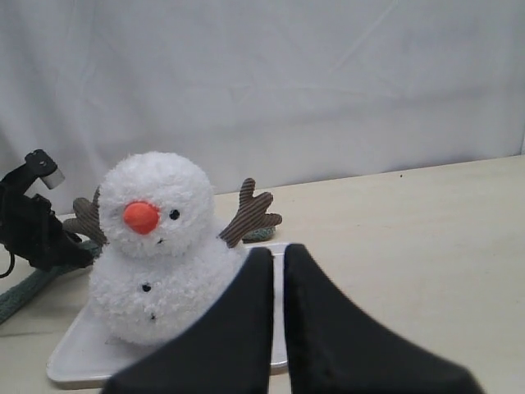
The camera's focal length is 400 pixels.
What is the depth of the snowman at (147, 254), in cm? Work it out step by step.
True span ≈ 15.5 cm
Endpoints: (98, 315), (208, 180)
Apparent span = √((208 - 98)² + (315 - 180)²) = 174 px
Depth = focal length × true span / apparent span = 400 × 15.5 / 174 = 35.6 cm
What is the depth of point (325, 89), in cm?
64.9
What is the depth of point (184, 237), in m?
0.355
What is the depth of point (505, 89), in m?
0.636
